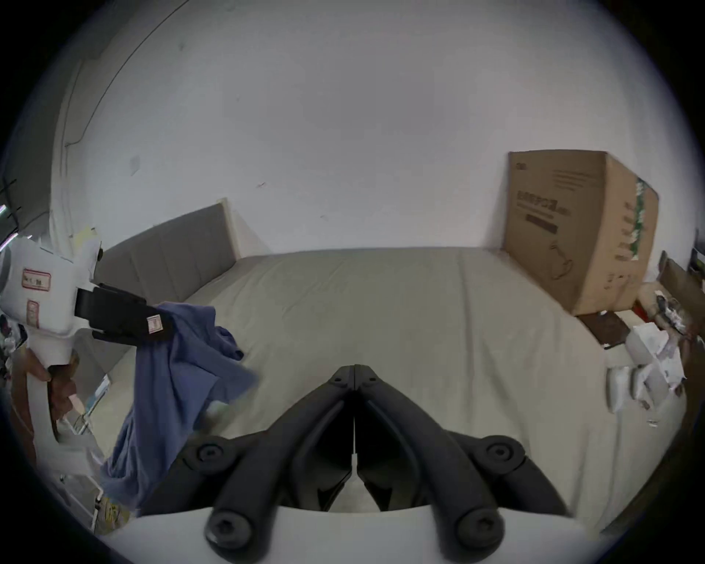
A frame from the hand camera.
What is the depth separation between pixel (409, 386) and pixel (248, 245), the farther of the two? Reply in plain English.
Pixel (248, 245) is farther by 79.2 cm.
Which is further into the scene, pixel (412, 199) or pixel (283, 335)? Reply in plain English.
Pixel (412, 199), by depth.
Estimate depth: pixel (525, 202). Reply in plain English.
It's 63.7 cm away.
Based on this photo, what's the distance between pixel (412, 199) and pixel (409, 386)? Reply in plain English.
Roughly 81.6 cm in a straight line.
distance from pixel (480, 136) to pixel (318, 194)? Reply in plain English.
Roughly 83.0 cm in a straight line.
